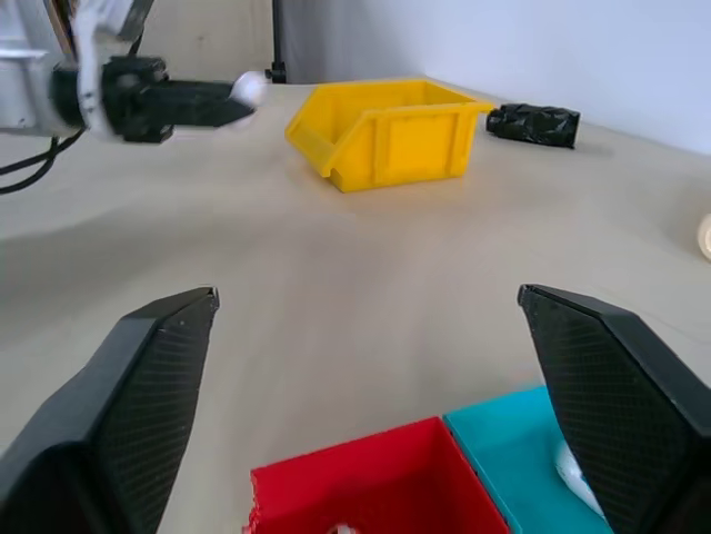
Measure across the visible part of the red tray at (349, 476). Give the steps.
Physical size ≈ 7.2 cm
Endpoints: (252, 476), (476, 476)
Apparent size = 476 - 252 = 224 px
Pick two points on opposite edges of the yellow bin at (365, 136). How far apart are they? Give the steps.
Physical size ≈ 18.3 cm
Endpoints: (289, 140), (473, 131)
Apparent size = √((473 - 289)² + (140 - 131)²) = 184 px
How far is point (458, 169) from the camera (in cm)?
44.3
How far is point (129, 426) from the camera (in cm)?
6.1
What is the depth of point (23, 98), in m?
0.27
